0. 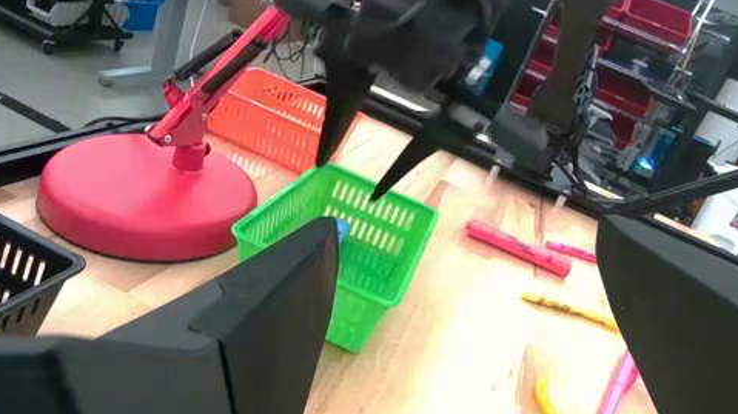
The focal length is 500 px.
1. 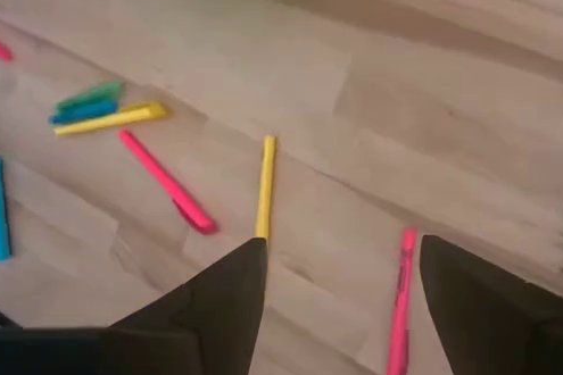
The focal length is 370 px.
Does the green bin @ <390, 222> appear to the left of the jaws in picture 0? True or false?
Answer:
True.
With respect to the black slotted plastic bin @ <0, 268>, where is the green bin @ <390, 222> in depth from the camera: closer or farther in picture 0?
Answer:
Farther.
